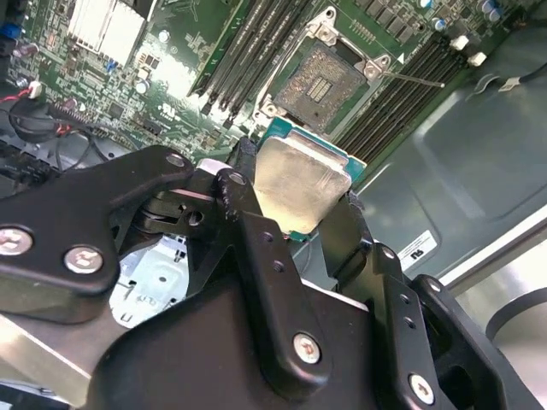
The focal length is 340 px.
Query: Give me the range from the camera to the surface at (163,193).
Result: about 3.9 in
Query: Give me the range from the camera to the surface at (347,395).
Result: about 2.6 in
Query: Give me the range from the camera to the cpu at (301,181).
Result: about 5.7 in
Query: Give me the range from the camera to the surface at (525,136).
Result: about 8.0 in
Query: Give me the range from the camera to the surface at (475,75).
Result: about 10.3 in
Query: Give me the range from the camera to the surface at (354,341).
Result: about 3.1 in
